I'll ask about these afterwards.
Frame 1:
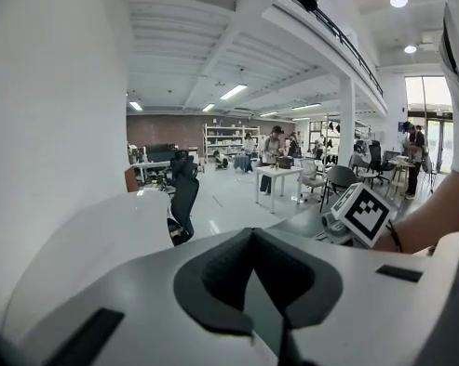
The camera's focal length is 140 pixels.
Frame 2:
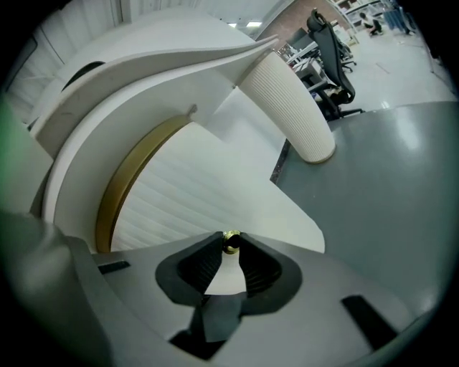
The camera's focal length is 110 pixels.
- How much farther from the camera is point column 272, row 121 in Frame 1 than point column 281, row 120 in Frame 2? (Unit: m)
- 4.19 m
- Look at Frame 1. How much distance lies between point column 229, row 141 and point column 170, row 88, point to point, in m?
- 2.64 m
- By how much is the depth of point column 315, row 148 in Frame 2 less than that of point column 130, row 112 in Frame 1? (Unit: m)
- 3.74 m
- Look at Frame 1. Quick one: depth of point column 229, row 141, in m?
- 4.99 m
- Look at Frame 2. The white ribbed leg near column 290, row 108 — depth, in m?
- 0.45 m
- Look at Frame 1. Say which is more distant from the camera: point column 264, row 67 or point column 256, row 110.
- point column 256, row 110
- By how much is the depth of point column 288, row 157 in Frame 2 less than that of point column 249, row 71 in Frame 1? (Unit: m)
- 1.56 m
